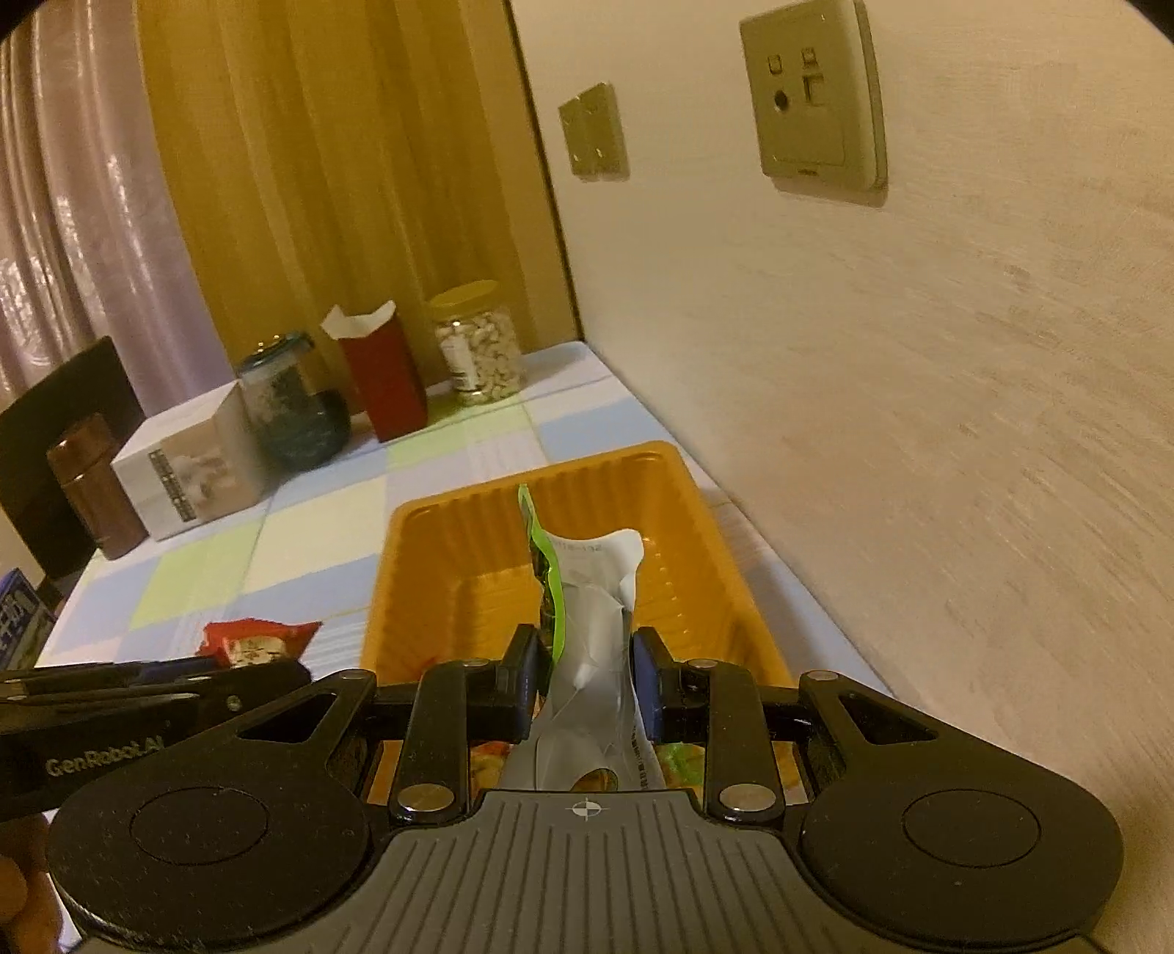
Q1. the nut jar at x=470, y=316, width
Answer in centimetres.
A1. I'd say 9.0 cm.

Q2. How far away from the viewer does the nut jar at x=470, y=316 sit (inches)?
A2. Close to 23.9 in.

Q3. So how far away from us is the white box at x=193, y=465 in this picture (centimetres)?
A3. Its depth is about 55.2 cm.

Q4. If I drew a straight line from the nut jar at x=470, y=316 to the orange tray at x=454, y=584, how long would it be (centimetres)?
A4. About 34.9 cm.

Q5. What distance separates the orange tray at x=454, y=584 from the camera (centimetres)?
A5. Depth: 40.3 cm.

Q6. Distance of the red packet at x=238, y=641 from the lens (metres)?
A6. Approximately 0.164 m.

